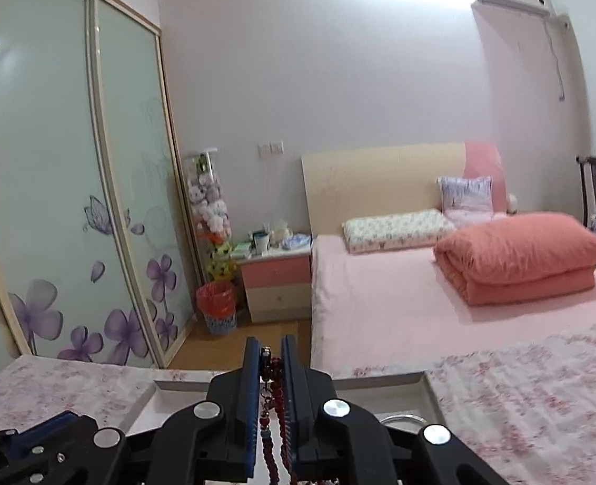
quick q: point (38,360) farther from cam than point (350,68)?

no

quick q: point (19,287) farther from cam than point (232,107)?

no

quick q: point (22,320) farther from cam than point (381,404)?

yes

